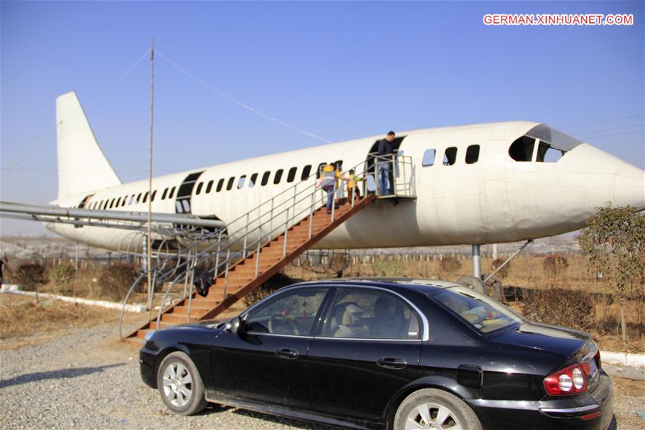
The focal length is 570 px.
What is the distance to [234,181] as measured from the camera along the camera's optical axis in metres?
19.4

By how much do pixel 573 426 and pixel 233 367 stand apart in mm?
3466

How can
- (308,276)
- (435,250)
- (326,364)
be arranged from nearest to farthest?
(326,364) → (308,276) → (435,250)

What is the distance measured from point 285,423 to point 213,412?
3.22ft

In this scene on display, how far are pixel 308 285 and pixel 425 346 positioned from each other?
65.7 inches

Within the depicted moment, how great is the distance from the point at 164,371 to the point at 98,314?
10132mm

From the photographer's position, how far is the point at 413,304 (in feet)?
17.5

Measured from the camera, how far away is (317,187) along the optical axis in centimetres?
1509

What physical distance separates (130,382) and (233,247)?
1228cm

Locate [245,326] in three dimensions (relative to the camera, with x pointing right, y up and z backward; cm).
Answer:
(-85, -125, -633)

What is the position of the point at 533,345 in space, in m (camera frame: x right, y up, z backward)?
(1.77, -1.09, -4.76)

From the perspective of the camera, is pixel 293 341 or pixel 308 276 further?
pixel 308 276

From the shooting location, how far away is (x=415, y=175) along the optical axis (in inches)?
538

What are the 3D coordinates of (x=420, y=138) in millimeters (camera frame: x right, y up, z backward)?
(2442, 1889, -14125)

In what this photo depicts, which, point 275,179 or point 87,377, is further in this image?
point 275,179

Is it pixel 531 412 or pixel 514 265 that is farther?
pixel 514 265

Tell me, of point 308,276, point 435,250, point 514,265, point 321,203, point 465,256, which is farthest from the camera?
point 435,250

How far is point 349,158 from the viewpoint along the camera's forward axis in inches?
607

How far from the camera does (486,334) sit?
16.3ft

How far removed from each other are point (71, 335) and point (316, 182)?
717cm

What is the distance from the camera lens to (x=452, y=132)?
13.7 metres

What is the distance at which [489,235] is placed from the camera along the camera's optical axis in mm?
12883

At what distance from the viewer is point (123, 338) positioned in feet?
37.2
